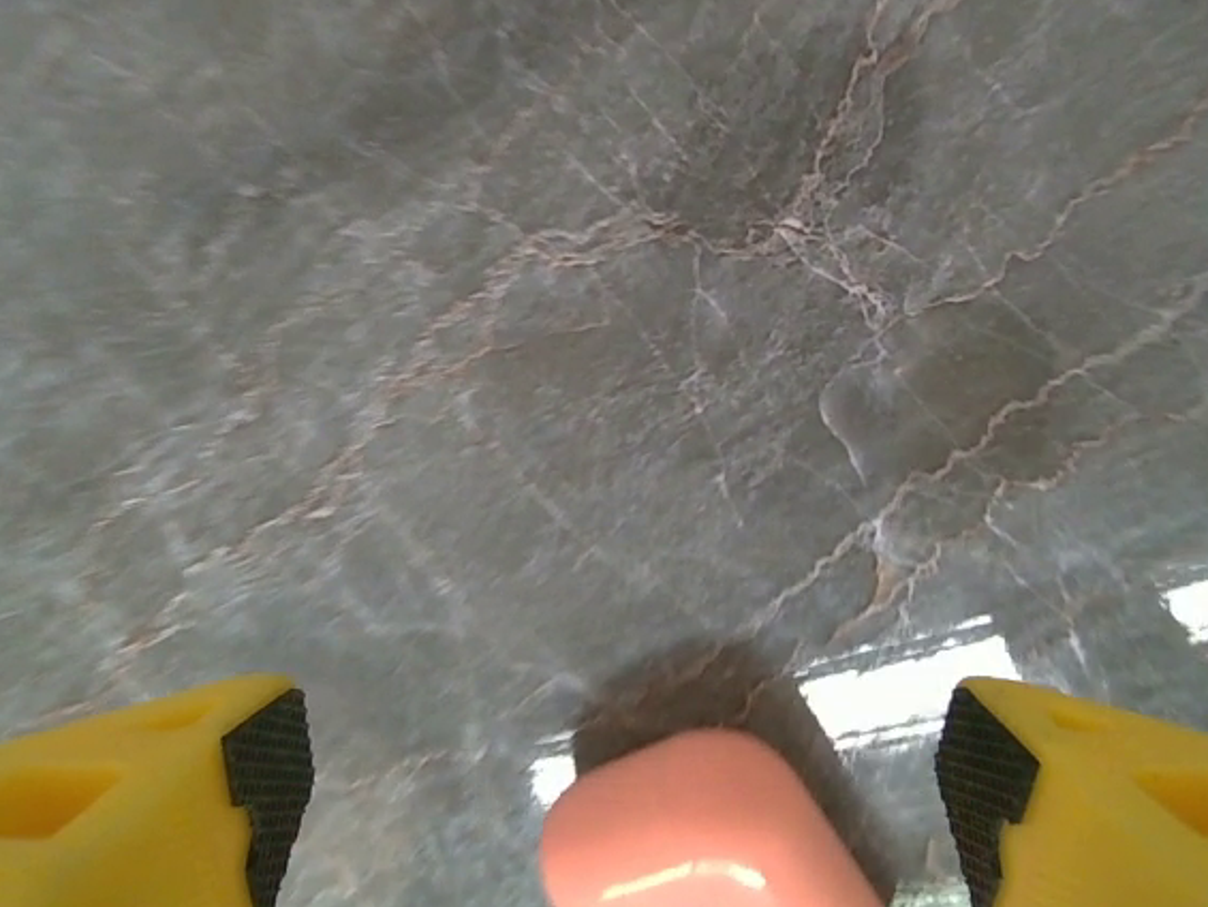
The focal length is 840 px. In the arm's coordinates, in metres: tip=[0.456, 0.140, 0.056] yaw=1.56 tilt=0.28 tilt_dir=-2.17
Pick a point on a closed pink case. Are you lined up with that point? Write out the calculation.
Closed pink case: at (708, 828)
Spot straight below the gripper: (676, 566)
Gap right in the image ≈ 0.008 m
Gap up in the image ≈ -0.030 m
Image right, in the arm's axes = (cos(yaw), sin(yaw)) = (cos(1.56), sin(1.56)) = (0.011, 1.000)
Image up, in the arm's axes = (-sin(yaw), cos(yaw)) = (-1.000, 0.011)
Move = gap right × image right + gap up × image up = 0.008 × (0.011, 1.000) + (-0.030) × (-1.000, 0.011) = (0.030, 0.008) m
Goal = tip + move = (0.456, 0.140) + (0.030, 0.008) = (0.486, 0.148) m
Distance to move = √(0.030² + 0.008²) = 0.031 m
Lined up (within 0.02 m)? 0.031 ≥ 0.02, so no
